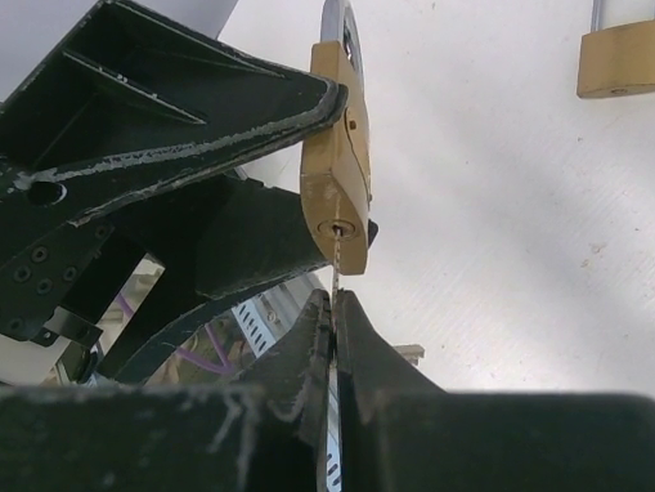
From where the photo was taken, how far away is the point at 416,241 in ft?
1.463

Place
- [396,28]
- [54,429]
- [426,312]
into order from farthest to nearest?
[396,28] > [426,312] > [54,429]

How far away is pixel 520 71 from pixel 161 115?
339 mm

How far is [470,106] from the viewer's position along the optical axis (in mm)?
423

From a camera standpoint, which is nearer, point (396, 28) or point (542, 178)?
point (542, 178)

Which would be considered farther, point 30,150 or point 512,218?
point 512,218

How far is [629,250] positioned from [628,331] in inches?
2.15

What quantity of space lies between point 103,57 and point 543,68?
1.115 ft

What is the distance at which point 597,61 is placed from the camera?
13.58 inches

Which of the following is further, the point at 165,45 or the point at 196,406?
the point at 165,45

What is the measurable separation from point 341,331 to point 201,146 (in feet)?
0.210

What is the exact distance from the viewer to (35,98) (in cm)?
14.1

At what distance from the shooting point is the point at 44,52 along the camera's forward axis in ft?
2.179

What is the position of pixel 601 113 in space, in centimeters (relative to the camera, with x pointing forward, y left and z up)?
(35.2, -19.8, 9.5)

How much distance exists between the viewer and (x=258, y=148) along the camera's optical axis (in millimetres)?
136

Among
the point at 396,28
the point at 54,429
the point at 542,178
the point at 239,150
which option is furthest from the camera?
the point at 396,28

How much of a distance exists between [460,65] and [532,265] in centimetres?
18.7

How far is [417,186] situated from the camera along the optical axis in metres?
0.451

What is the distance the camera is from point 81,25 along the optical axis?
14.7 centimetres

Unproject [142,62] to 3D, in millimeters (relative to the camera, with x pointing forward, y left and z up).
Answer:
(158, 58, 58)

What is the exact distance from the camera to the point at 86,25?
0.148m

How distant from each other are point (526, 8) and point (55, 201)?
0.396m

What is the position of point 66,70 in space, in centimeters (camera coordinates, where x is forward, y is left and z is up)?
(14.6, 7.6, 5.1)
